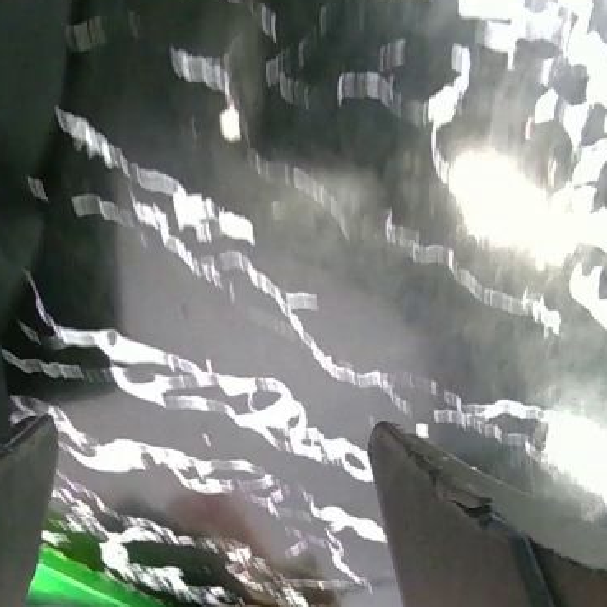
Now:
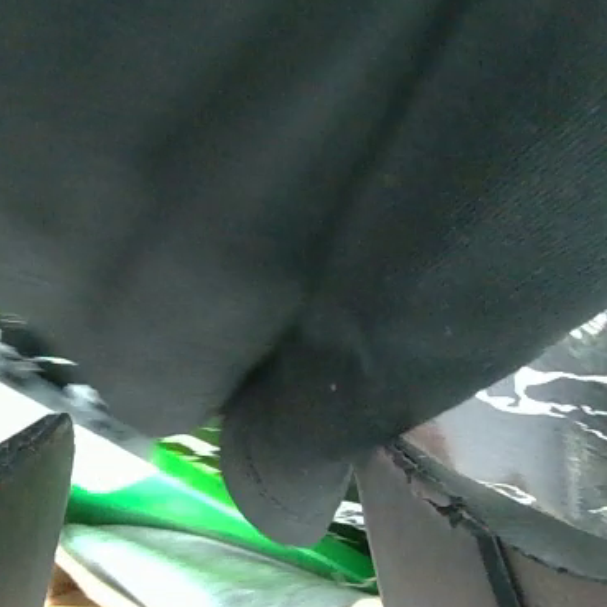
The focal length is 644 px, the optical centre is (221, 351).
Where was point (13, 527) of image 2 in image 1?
on the gripper
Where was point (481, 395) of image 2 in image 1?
[183, 486]
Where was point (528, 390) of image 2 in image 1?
[204, 480]
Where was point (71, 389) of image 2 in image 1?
out of view
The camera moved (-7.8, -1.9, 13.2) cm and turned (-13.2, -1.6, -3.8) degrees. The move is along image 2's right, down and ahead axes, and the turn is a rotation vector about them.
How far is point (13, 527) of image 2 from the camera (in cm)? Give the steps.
Match in image 1: it moves with the camera, so can't triangulate
Depth ≈ 10.6 cm
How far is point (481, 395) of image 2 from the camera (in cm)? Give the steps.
Match in image 1: (183, 486)
Lens distortion: small
With the camera's turn undone = (183, 486) rotated by (13.2, 1.6, 3.8) degrees = (198, 334)
Parallax in x = 198 - 481 = -283 px
Pixels from centre = 198 - 221 = -23 px
Depth = (focal length × move right - pixels from centre × move ahead) / parallax = (644 × (-7.8) - (-23) × 13.2) / (-283) = (-5023.2 - (-303.6)) / (-283) = -4719.6 / (-283) = 16.7 cm
